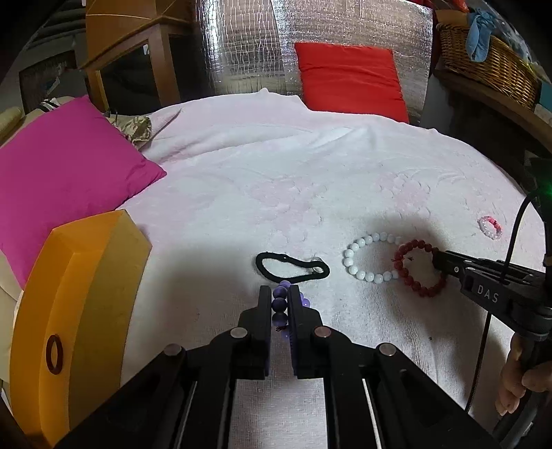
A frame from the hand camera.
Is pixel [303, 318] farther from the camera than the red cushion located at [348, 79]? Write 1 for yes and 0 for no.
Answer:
0
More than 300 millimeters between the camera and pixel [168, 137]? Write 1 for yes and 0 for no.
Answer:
1
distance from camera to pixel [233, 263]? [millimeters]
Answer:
Approximately 200 millimeters.
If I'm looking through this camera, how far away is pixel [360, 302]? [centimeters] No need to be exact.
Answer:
Approximately 17 centimeters.
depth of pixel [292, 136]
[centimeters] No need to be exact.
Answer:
Approximately 40 centimeters.
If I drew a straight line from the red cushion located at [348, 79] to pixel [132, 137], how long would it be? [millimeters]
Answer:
Approximately 685 millimeters.
